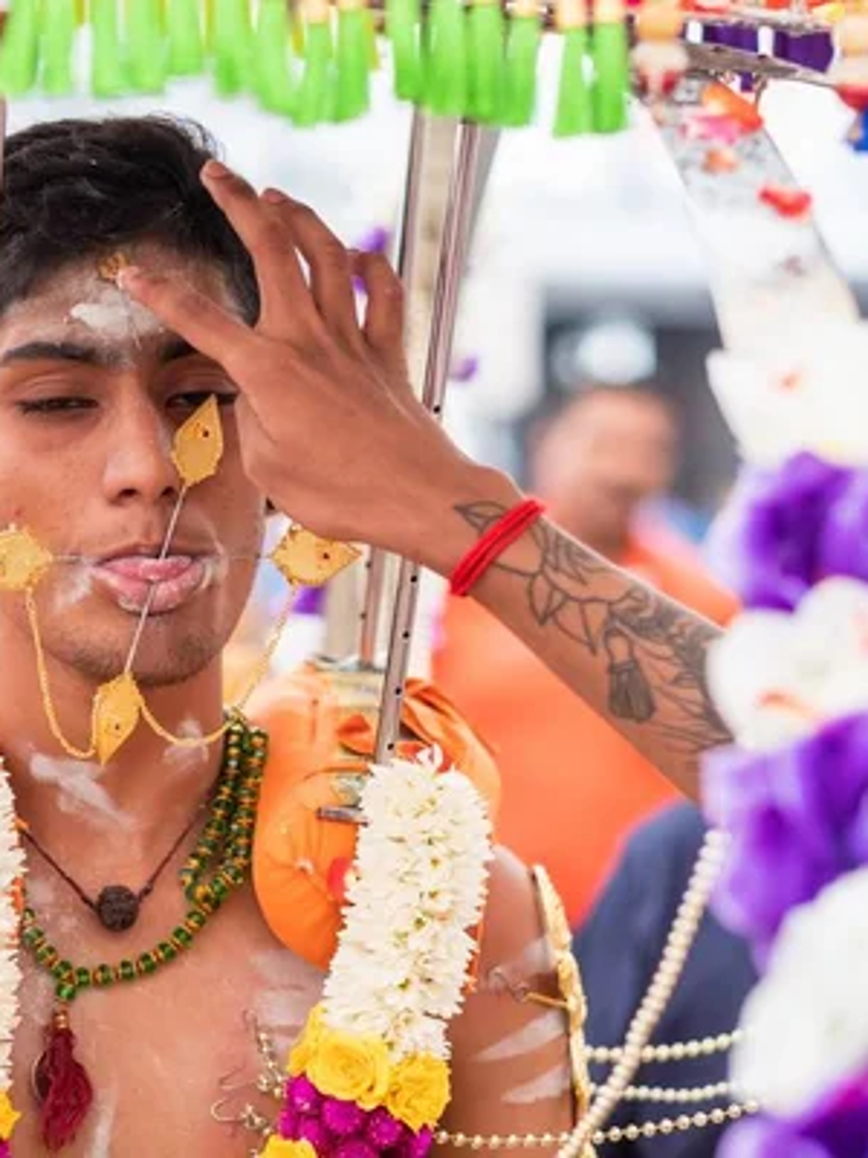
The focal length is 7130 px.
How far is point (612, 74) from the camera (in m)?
2.434
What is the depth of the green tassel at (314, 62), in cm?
242.2
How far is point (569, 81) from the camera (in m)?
2.434
